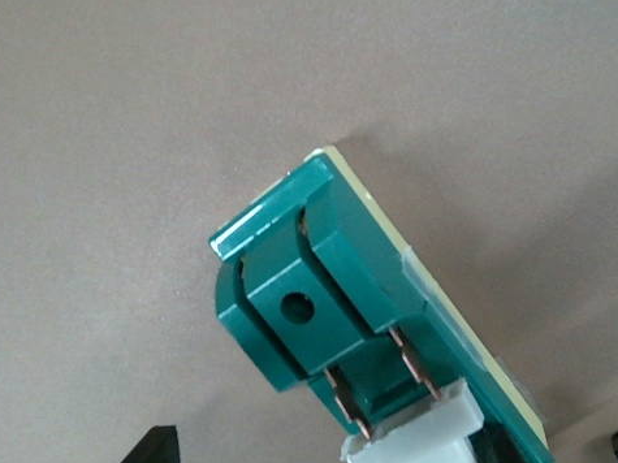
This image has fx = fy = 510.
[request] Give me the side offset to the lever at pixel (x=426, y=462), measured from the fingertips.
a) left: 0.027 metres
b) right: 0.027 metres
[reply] b)
